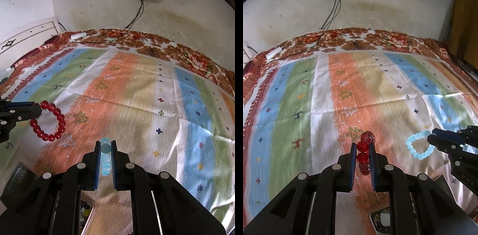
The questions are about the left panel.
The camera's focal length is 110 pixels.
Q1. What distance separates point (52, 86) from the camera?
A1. 34.0 centimetres

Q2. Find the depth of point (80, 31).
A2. 81.1 centimetres

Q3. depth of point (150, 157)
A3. 21.5 centimetres

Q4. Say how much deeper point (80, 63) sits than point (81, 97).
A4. 13.7 centimetres

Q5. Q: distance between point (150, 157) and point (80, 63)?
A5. 46.9 centimetres

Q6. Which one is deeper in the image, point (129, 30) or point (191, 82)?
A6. point (129, 30)

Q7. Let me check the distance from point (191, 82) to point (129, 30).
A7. 70.5 centimetres

